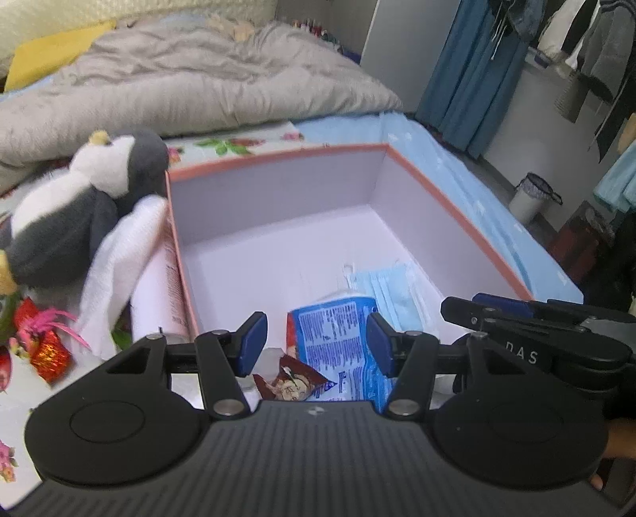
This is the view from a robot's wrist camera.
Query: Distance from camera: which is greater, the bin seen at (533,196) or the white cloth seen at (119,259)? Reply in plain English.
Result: Farther: the bin
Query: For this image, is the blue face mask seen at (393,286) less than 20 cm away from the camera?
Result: No.
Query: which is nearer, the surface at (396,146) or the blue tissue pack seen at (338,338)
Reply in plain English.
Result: Pretty sure it's the blue tissue pack seen at (338,338).
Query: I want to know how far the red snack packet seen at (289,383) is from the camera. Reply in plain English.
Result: 24.5 cm.
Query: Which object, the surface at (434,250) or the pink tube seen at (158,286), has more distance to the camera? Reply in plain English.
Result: I'd go with the surface at (434,250).
